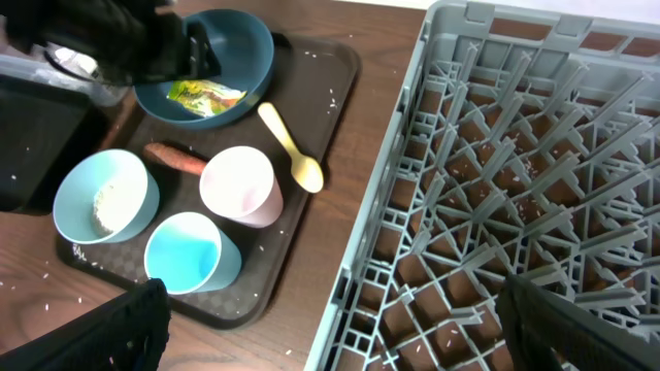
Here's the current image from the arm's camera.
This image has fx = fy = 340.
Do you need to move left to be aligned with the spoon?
yep

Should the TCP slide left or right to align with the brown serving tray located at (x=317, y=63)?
left

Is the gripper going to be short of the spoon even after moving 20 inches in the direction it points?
nope

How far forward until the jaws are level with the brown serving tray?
approximately 17.7 inches

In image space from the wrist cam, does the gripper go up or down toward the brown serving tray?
up

